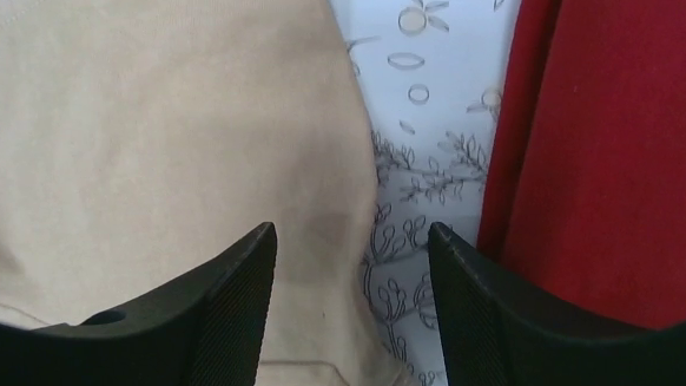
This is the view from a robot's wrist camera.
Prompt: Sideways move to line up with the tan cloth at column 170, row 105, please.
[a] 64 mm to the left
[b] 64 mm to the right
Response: a

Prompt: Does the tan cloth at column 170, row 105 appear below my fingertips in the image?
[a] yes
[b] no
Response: b

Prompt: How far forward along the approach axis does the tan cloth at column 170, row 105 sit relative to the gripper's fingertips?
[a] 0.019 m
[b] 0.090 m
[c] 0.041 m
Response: c

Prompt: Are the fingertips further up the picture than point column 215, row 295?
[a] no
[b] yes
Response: b

